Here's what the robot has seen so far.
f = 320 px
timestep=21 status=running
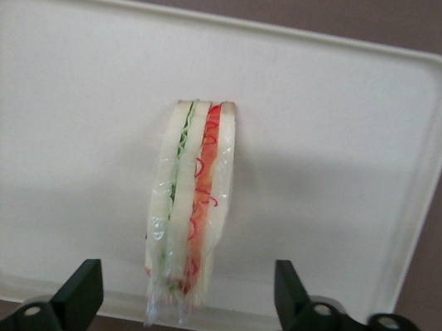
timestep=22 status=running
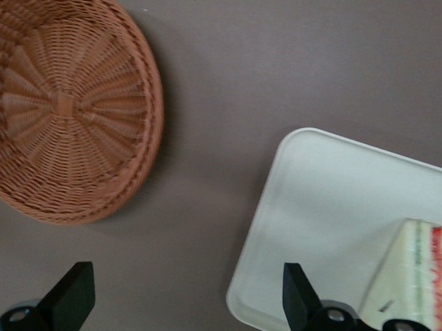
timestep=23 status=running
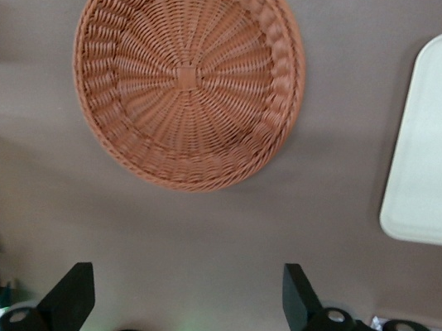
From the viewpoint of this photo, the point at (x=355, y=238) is 18.5 inches away.
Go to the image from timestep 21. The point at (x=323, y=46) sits 9.5 inches from the camera.
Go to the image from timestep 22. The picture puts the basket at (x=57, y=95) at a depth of 16.4 inches.
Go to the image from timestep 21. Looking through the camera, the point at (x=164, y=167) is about 7.9 inches away.
